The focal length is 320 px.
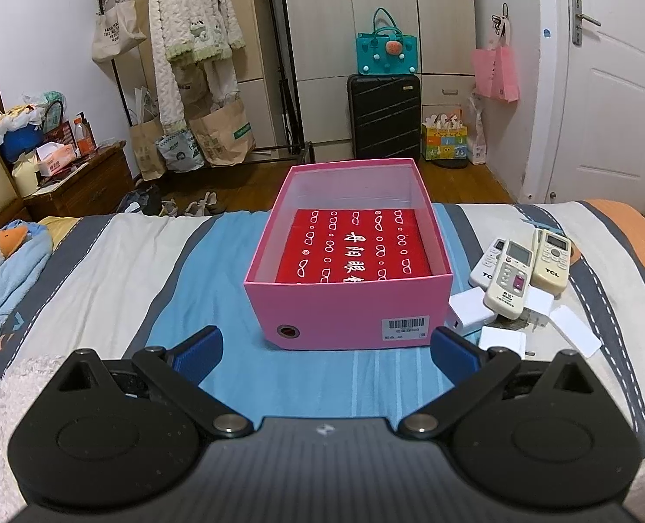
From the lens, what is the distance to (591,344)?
297 millimetres

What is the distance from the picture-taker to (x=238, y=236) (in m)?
0.601

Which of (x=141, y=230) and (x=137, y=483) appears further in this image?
(x=141, y=230)

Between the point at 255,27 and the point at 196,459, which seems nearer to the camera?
the point at 196,459

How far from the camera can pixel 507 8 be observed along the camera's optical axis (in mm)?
999

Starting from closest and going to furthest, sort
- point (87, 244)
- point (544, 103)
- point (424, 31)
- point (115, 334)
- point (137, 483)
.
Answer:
point (137, 483) → point (115, 334) → point (87, 244) → point (544, 103) → point (424, 31)

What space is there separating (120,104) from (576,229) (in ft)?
6.920

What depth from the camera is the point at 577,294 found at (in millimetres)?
363

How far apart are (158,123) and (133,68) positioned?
43.8cm

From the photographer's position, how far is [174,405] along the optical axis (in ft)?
0.216

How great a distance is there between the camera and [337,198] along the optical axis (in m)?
0.552

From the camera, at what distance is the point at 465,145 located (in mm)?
1744

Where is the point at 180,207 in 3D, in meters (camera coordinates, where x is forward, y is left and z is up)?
(1.682, 0.793, 0.301)

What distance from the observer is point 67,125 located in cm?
102.0

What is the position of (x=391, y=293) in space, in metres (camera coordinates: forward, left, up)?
(0.308, -0.067, -0.031)

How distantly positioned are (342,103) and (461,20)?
90.3 centimetres

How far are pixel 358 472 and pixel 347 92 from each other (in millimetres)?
1785

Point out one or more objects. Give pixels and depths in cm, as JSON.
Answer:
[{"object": "white remote", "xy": [510, 278], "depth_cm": 37.6}, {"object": "cream TCL remote", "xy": [551, 258], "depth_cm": 39.4}, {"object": "pink box", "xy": [354, 325], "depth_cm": 34.8}]
